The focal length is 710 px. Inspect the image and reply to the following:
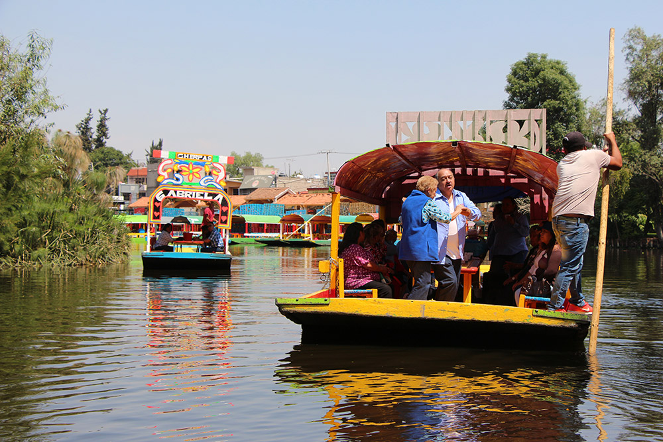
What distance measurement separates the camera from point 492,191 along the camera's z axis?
12000 mm

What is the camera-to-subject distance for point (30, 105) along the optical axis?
2442 centimetres

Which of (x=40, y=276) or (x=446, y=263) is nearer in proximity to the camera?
(x=446, y=263)

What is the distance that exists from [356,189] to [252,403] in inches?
170

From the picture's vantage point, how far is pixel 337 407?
19.7 feet

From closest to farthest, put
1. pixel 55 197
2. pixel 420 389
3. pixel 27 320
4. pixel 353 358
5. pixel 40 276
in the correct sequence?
pixel 420 389
pixel 353 358
pixel 27 320
pixel 40 276
pixel 55 197

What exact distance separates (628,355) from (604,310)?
5.02 metres

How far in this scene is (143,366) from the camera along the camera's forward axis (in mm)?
7641

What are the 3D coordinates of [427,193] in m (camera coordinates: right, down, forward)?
(1.09, -0.31, 8.06)

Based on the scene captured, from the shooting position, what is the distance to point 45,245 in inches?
936

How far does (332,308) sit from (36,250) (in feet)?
59.1

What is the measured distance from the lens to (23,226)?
23.3m

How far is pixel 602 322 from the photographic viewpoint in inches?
459

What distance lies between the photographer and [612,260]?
1303 inches

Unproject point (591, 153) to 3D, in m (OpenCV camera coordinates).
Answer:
(2.74, -0.71, 7.49)

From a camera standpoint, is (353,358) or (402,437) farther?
(353,358)

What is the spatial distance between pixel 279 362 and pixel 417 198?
2.40m

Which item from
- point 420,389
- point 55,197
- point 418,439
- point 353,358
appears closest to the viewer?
point 418,439

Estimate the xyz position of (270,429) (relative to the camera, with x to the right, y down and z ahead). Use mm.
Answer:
(-469, 1597, 5449)

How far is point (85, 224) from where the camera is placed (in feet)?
83.0

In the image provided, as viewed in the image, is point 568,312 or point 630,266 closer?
point 568,312

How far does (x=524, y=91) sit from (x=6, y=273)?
36.7m

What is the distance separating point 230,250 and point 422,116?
38.7 meters
